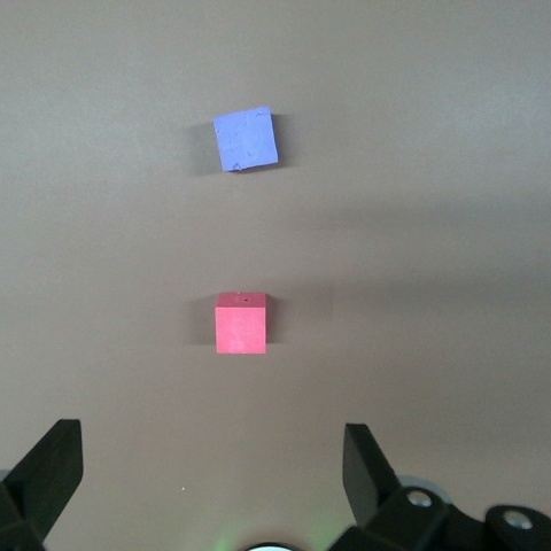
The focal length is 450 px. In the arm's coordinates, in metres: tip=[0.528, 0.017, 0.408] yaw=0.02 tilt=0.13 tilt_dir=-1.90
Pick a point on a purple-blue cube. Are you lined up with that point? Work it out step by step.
Purple-blue cube: pixel (246, 142)
Going straight down, the gripper lands at: (247, 262)
Gap right in the picture ≈ 0.003 m
Gap up in the picture ≈ 0.141 m
Picture right, in the arm's axes = (cos(yaw), sin(yaw)) = (cos(0.02), sin(0.02)) = (1.000, 0.020)
Picture up, in the arm's axes = (-sin(yaw), cos(yaw)) = (-0.020, 1.000)
Move = gap right × picture right + gap up × picture up = 0.003 × (1.000, 0.020) + 0.141 × (-0.020, 1.000) = (0.000, 0.141) m
Goal = tip + move = (0.528, 0.017) + (0.000, 0.141) = (0.528, 0.158) m
Length of the move = √(0.000² + 0.141²) = 0.141 m
Lined up (within 0.02 m)? 0.141 ≥ 0.02, so no
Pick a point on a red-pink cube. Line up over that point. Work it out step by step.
Red-pink cube: pixel (239, 310)
Going straight down, the gripper lands at: (247, 262)
Gap right in the picture ≈ -0.009 m
Gap up in the picture ≈ -0.049 m
Picture right, in the arm's axes = (cos(yaw), sin(yaw)) = (cos(0.02), sin(0.02)) = (1.000, 0.020)
Picture up, in the arm's axes = (-sin(yaw), cos(yaw)) = (-0.020, 1.000)
Move = gap right × picture right + gap up × picture up = -0.009 × (1.000, 0.020) + (-0.049) × (-0.020, 1.000) = (-0.008, -0.049) m
Goal = tip + move = (0.528, 0.017) + (-0.008, -0.049) = (0.520, -0.032) m
Length of the move = √((-0.008)² + (-0.049)²) = 0.050 m
Lined up before moving (within 0.02 m)? 0.050 ≥ 0.02, so no
